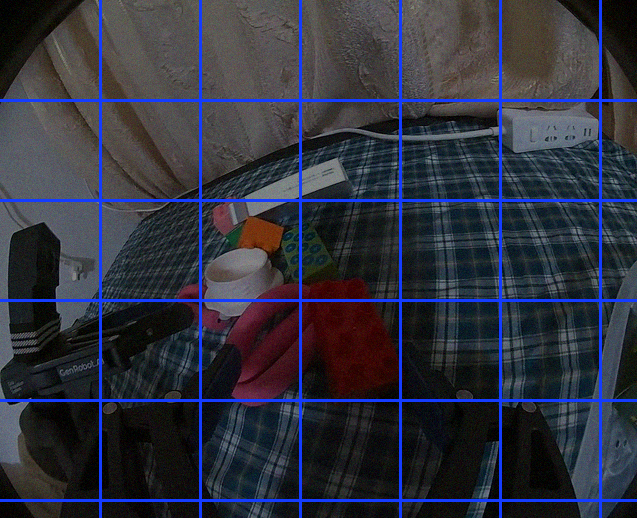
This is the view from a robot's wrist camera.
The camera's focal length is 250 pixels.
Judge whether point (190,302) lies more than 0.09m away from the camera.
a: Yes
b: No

a

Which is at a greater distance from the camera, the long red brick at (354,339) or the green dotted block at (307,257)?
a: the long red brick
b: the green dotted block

b

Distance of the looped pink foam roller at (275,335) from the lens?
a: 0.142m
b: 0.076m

a

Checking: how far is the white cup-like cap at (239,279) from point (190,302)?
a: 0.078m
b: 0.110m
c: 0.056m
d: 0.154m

a

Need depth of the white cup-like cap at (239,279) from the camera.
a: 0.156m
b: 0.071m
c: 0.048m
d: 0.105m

a

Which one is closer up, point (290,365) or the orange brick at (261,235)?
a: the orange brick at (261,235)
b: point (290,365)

b

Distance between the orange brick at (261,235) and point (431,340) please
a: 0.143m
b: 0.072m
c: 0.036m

a

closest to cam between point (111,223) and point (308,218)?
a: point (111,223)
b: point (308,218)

b

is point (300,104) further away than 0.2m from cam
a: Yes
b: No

a

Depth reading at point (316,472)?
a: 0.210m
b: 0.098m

b

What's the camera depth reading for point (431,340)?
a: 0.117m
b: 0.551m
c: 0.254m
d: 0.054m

a

